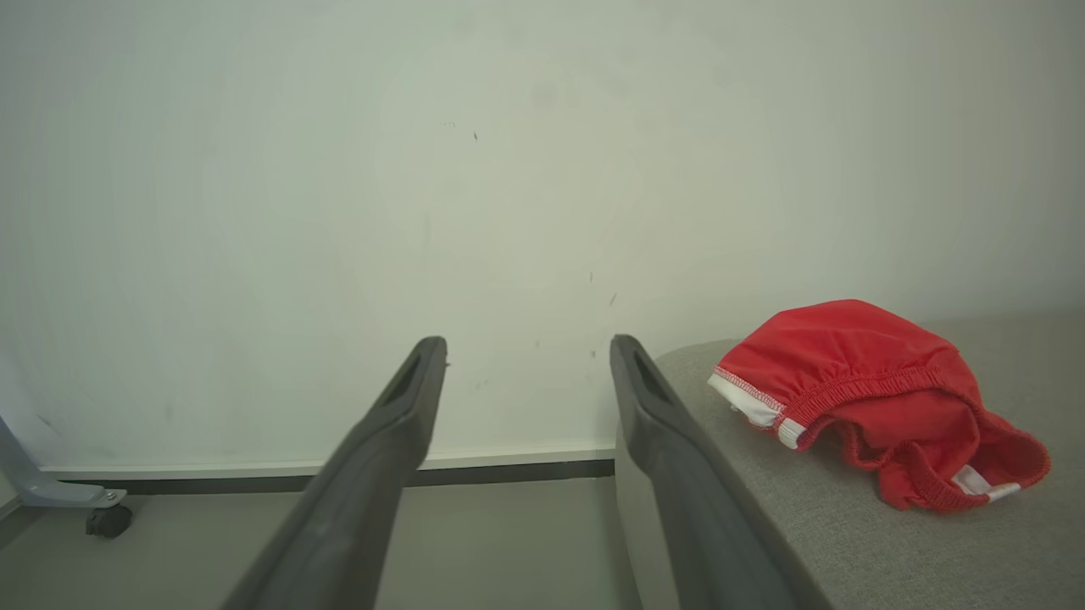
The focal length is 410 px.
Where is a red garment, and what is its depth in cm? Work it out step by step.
Location: (837, 367)
Edges: (855, 466), (930, 333)
Span in pixels = sqrt((930 - 855)^2 + (466 - 333)^2) = 153 px
Actual span: about 10.7 cm
Depth = focal length * actual span / span in pixels = 410 * 10.7 / 153 = 28.7 cm
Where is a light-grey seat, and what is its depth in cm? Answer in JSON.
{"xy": [988, 557], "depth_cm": 21.6}
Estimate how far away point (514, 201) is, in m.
0.562
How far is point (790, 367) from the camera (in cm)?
30.6
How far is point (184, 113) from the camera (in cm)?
51.4
